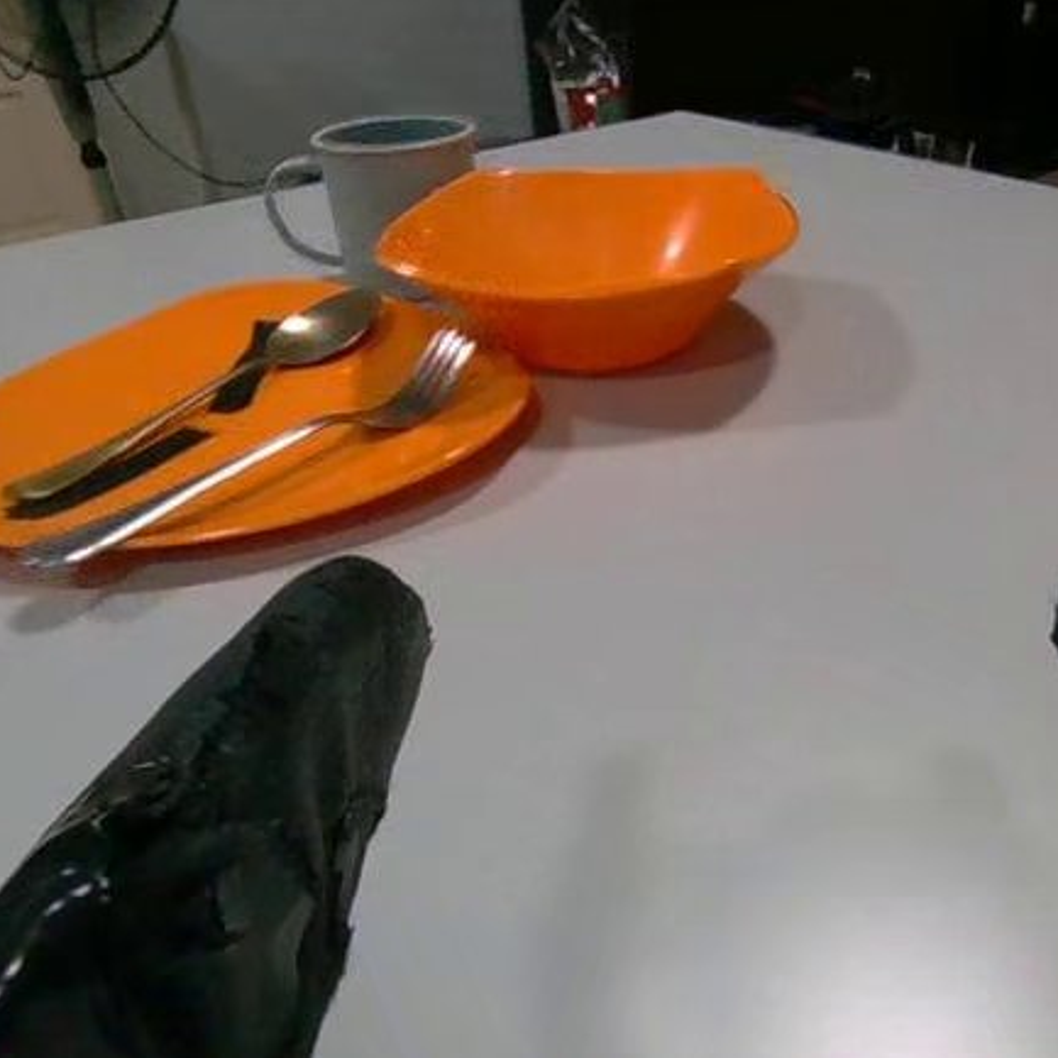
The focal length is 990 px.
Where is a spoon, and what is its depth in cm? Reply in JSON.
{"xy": [313, 335], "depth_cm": 44.2}
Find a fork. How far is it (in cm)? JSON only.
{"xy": [421, 397], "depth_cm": 39.3}
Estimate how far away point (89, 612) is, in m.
0.305
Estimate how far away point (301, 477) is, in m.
0.357
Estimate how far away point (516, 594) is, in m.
0.305
